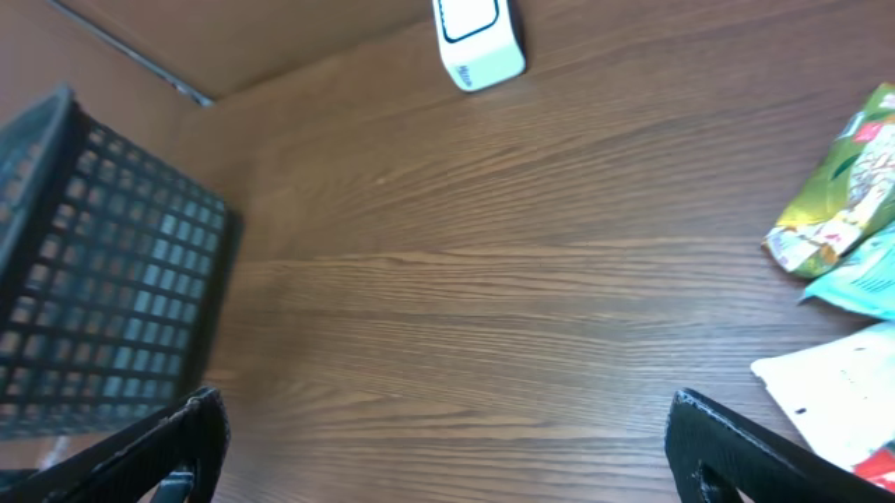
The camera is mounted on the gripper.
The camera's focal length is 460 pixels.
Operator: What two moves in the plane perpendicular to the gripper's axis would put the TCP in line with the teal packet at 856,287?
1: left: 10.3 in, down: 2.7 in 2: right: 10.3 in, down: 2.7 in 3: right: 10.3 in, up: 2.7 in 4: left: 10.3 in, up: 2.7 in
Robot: 2
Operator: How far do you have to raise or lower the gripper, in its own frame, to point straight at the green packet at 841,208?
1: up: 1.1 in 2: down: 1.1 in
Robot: 2
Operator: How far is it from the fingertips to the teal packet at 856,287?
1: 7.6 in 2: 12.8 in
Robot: 2
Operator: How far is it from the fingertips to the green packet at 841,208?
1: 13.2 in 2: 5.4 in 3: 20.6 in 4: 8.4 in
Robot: 1
